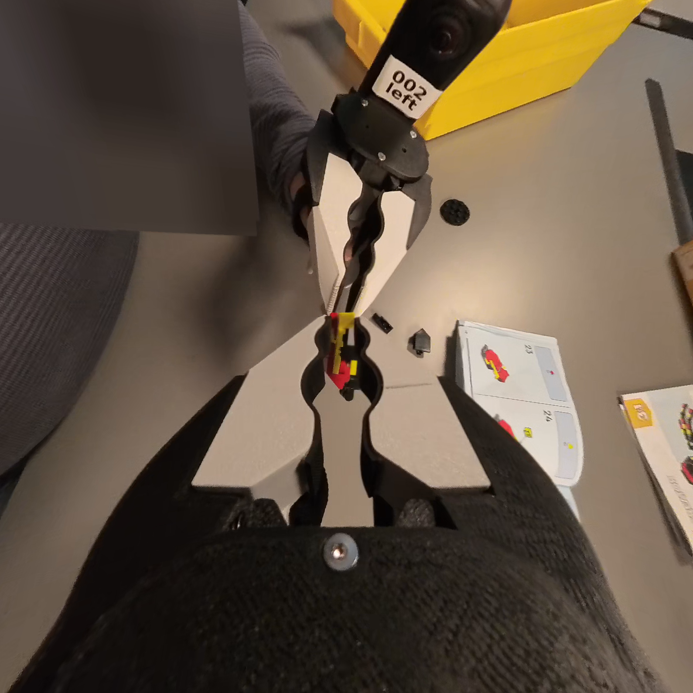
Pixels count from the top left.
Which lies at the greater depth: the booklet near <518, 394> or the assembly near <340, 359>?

The booklet.

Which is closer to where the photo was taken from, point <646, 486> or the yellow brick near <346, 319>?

The yellow brick near <346, 319>.

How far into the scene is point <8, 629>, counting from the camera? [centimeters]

18.2 centimeters.

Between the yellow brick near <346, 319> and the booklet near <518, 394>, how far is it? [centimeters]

18.8 centimeters.

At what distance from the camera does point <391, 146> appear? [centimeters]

19.9 centimeters.

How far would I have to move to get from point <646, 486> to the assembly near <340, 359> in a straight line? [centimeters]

31.0 centimeters.

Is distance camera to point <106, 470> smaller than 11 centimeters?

No.

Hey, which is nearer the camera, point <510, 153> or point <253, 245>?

Point <253, 245>.

